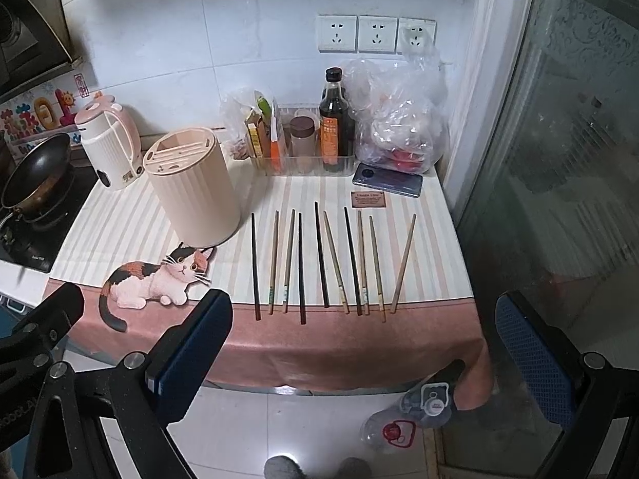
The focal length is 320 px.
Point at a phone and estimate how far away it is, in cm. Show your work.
Position in the image: (369, 176)
Endpoints: (355, 173), (421, 187)
Apparent size = √((421 - 355)² + (187 - 173)²) = 67 px
Physical size ≈ 15.7 cm
Distance from the camera = focal length · physical size / apparent size = 320 · 15.7 / 67 = 75.0 cm
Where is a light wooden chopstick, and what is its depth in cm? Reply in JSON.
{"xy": [404, 264], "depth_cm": 59.5}
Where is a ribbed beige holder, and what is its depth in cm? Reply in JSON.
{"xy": [187, 171], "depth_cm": 45.6}
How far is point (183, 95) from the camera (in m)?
0.707
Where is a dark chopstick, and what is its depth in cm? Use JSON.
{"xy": [344, 208], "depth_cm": 68.0}
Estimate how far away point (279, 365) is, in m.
0.517
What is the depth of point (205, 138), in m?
0.508
